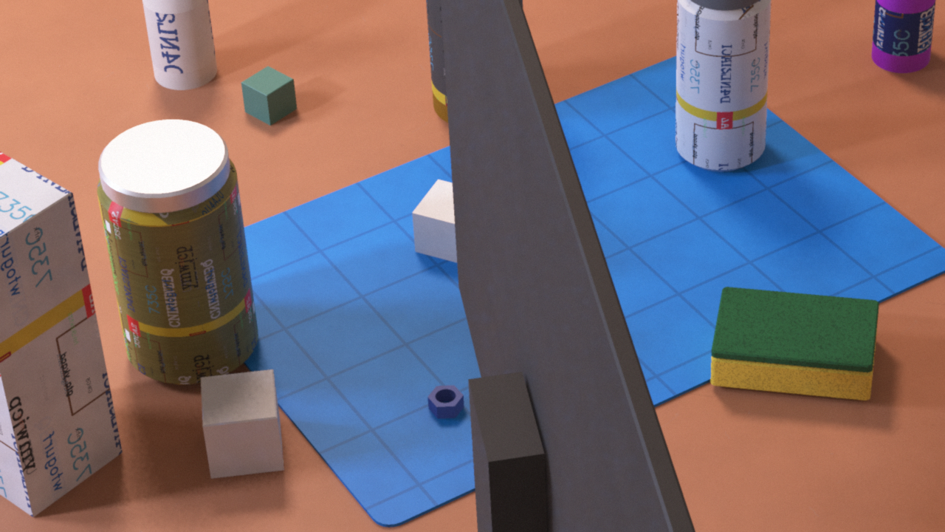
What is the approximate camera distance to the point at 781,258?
157.5 centimetres

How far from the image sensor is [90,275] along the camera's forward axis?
1597 mm

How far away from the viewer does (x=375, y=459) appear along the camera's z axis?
1.443 meters

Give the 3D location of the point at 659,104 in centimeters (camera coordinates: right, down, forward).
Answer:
(13.5, -11.7, 171.6)

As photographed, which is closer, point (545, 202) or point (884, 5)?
point (545, 202)

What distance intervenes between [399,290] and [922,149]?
0.389 m

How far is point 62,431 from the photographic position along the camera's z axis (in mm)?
1409

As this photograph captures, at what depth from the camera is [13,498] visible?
1426 millimetres

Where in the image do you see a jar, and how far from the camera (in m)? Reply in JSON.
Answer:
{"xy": [177, 251], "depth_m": 1.428}

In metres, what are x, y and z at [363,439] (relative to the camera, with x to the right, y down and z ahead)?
(-0.067, 0.106, 1.458)

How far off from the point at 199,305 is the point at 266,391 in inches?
2.85

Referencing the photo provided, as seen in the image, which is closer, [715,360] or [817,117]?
[715,360]

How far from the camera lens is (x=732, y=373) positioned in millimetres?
1469

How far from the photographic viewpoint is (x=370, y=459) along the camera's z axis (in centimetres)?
144.4

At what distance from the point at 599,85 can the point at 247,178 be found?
0.885 feet

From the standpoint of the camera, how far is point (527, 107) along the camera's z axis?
949 millimetres

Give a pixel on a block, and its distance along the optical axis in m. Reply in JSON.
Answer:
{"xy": [241, 423], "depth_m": 1.414}

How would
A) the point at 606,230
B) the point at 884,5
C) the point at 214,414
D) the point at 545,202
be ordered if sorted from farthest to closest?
the point at 884,5 > the point at 606,230 > the point at 214,414 > the point at 545,202

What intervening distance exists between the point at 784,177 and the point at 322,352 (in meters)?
0.354
